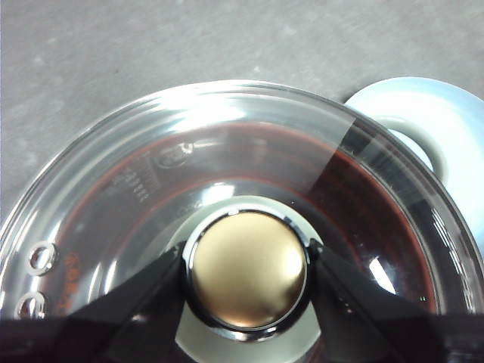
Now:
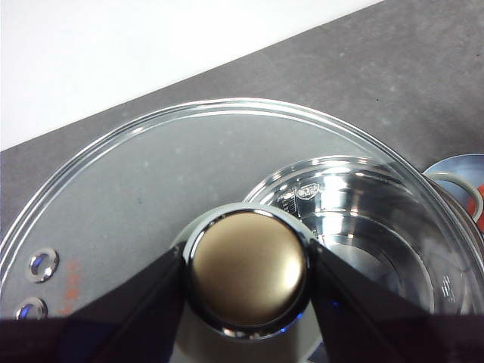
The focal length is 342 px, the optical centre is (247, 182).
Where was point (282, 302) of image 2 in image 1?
moved
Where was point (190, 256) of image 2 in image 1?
moved
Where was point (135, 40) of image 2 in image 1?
out of view
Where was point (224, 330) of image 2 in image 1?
moved
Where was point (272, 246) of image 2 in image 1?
moved
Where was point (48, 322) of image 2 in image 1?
on the gripper
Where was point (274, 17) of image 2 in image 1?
out of view
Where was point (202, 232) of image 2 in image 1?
moved
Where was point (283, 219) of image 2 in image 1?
moved
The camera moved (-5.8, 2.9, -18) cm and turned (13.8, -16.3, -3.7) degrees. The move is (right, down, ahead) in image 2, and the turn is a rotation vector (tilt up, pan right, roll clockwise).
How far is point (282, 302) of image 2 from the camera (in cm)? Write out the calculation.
In image 1: it moved, so can't triangulate
Estimated depth: about 10.2 cm
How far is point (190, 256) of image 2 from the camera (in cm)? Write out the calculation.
In image 1: it moved, so can't triangulate
Estimated depth: about 11.1 cm
